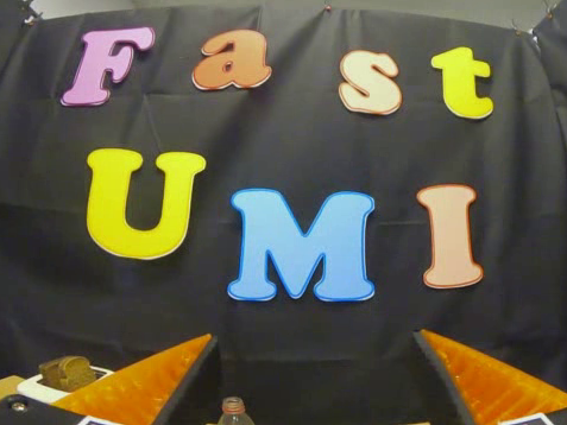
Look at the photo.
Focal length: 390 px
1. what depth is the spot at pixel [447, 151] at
99.0 centimeters.
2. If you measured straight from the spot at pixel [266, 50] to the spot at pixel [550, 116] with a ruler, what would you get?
93.9 centimeters.
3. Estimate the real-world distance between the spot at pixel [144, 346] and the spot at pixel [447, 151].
100.0 centimeters.
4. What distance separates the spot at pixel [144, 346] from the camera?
85.7 centimeters.
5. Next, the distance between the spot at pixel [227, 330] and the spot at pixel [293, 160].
51.3 centimeters.
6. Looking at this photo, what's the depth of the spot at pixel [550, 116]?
96.0 centimeters.
